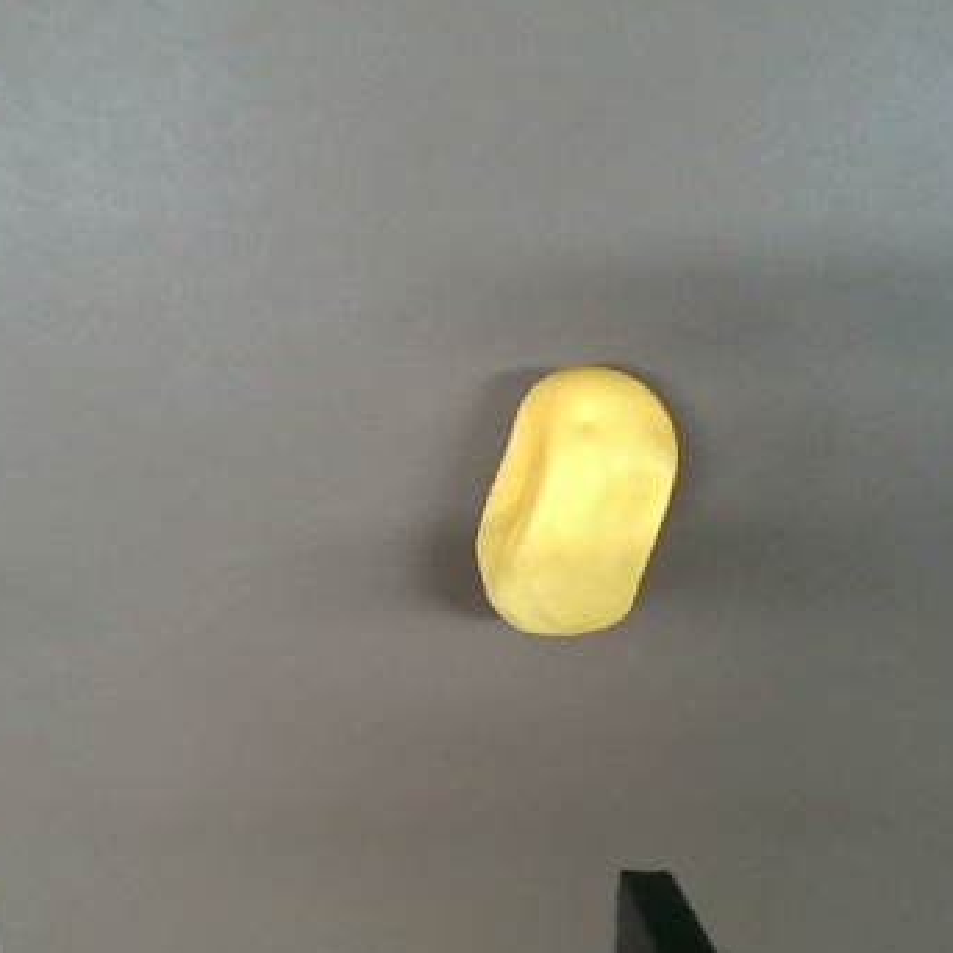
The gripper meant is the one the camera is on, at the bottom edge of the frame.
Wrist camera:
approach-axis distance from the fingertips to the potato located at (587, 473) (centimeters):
17.0
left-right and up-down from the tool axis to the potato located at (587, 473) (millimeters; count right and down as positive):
(76, -66)
